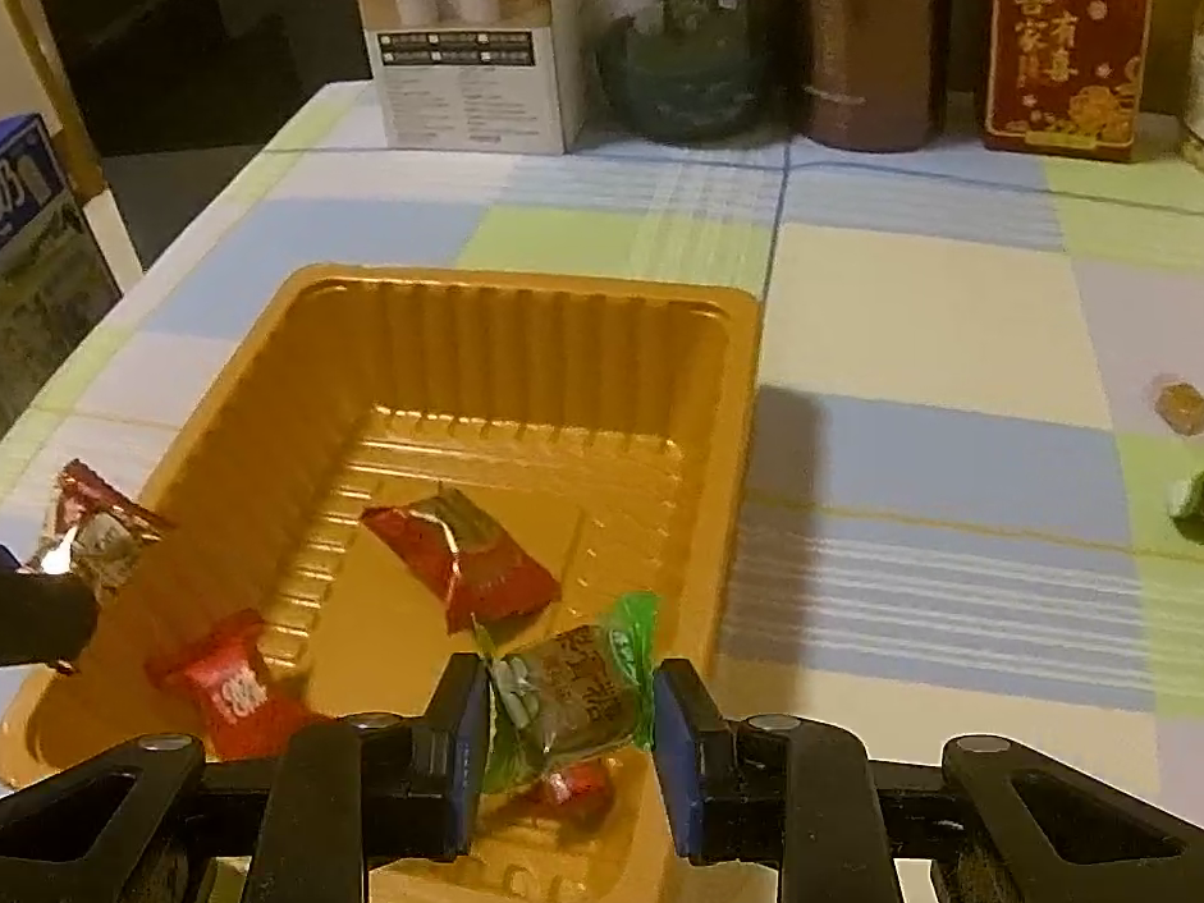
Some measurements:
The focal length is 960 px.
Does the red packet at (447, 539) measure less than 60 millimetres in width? Yes
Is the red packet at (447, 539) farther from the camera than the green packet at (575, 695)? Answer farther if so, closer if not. Farther
